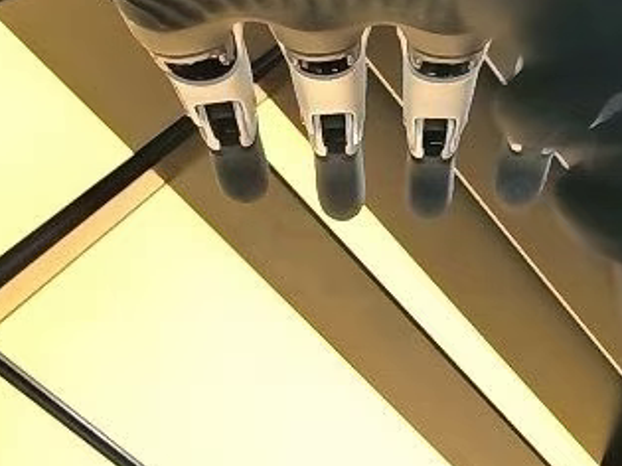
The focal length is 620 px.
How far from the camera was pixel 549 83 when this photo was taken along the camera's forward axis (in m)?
0.060

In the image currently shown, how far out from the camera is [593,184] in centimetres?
6.3

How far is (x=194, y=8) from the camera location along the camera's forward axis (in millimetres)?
87

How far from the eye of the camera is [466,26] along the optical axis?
7.2 centimetres

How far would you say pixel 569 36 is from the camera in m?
0.056
